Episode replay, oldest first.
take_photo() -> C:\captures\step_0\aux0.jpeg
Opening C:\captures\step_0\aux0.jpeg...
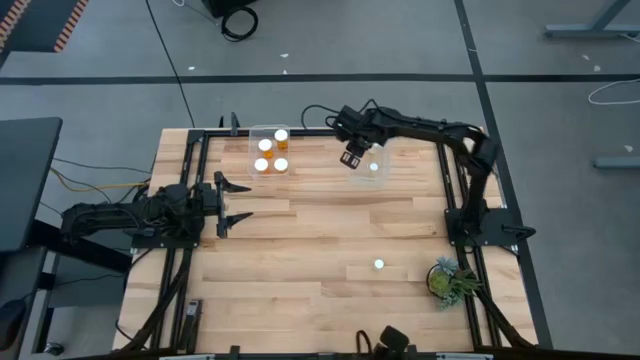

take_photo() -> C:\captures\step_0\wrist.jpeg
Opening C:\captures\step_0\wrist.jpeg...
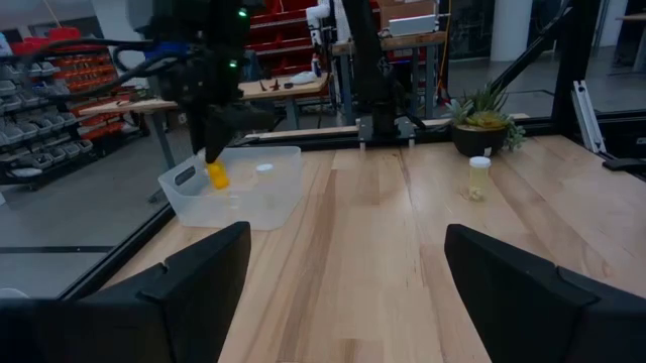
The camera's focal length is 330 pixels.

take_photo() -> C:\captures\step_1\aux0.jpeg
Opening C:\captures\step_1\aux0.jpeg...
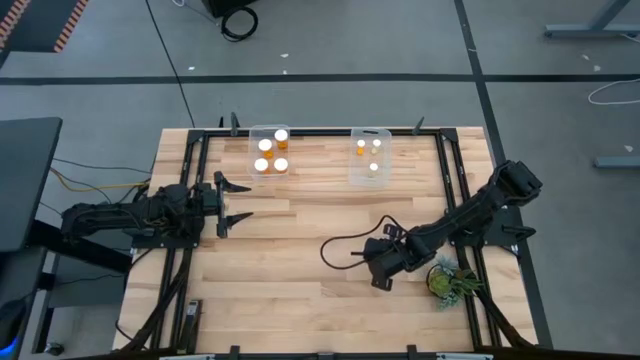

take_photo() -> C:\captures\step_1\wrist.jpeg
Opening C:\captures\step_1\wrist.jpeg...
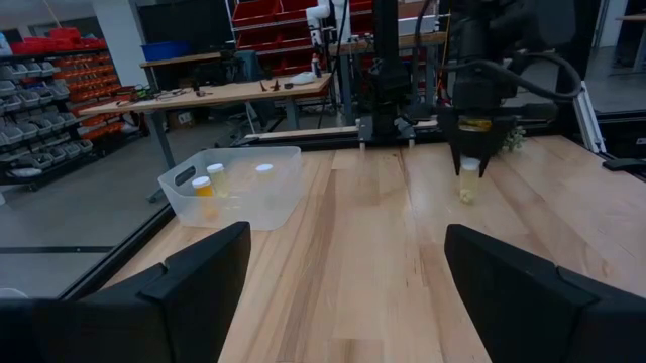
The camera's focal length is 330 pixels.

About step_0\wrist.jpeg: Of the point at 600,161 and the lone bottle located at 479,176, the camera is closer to the lone bottle located at 479,176.
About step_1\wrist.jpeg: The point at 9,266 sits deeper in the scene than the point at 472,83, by 66.4 in.
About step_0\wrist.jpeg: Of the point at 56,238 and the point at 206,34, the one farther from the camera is the point at 56,238.
